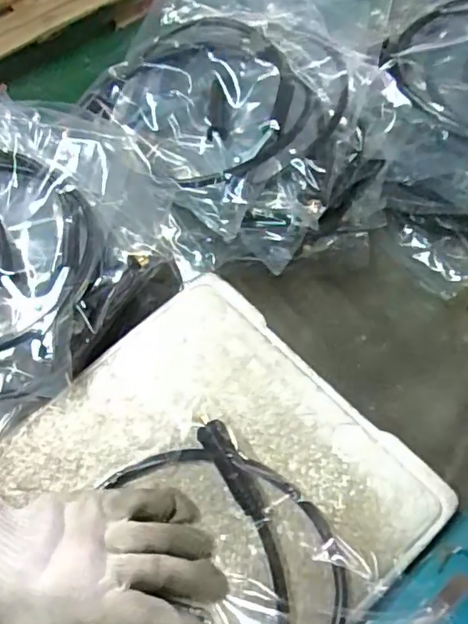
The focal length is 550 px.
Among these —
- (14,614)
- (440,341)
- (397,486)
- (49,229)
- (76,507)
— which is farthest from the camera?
(440,341)

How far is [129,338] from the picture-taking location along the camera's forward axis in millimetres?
490

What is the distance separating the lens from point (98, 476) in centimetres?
43.6

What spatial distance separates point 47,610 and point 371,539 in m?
0.242

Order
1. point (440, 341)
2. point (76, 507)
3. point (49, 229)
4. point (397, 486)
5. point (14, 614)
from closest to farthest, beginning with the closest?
point (14, 614) → point (76, 507) → point (397, 486) → point (49, 229) → point (440, 341)

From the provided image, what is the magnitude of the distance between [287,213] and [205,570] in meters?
0.315

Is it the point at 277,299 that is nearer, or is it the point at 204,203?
the point at 204,203

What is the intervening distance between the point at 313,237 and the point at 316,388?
178 millimetres

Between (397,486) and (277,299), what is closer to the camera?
(397,486)

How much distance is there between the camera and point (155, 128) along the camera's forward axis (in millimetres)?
561

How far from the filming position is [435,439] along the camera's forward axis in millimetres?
525

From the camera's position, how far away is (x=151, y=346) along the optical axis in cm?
48.7

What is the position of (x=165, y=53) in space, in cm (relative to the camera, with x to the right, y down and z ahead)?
(-7.4, -27.1, 57.7)

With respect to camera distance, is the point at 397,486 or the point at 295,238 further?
the point at 295,238

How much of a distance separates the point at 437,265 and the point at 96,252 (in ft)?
1.145

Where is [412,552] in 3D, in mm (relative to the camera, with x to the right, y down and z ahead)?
(132, 181, 432)

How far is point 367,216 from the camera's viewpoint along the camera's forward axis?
2.005ft

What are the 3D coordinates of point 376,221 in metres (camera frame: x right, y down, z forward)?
(0.151, -0.097, 0.620)

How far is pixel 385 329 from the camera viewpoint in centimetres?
59.7

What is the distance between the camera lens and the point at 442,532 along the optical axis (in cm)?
44.3

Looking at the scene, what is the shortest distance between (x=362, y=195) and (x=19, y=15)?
189.2 cm

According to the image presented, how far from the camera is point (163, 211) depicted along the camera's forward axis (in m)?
0.537

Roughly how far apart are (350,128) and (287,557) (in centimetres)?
39.8
